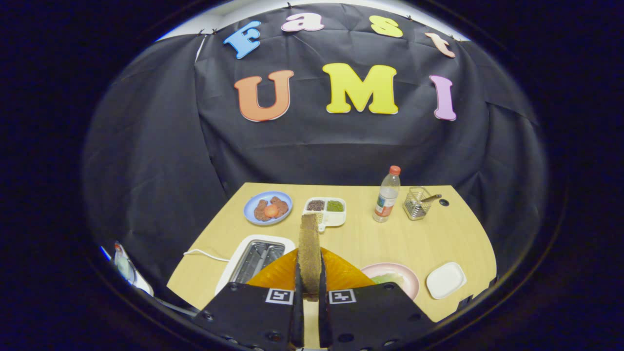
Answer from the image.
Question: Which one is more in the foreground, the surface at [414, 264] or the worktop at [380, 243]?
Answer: surface at [414, 264]

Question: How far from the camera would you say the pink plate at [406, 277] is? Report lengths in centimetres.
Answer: 28.3

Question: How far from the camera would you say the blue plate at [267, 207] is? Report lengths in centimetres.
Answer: 59.1

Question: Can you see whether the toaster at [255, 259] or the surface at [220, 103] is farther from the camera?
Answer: surface at [220, 103]

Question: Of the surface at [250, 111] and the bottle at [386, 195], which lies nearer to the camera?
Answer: bottle at [386, 195]

